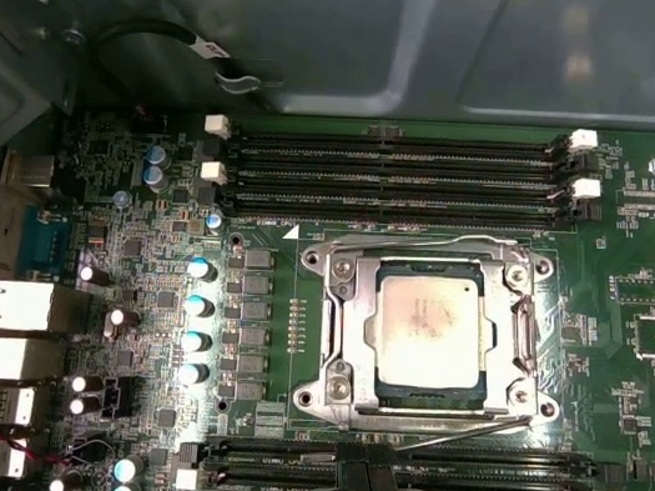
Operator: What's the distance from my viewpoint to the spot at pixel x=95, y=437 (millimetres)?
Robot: The camera is 184 mm from the spot at pixel x=95, y=437.
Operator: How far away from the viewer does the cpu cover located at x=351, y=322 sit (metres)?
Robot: 0.192 m from the camera.
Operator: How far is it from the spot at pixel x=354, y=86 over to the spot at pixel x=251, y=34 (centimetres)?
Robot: 5.0 cm
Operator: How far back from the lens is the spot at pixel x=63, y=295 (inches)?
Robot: The depth is 7.0 in.
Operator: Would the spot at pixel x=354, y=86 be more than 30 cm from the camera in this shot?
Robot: No
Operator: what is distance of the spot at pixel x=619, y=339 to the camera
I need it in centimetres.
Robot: Estimated at 19.5 cm.
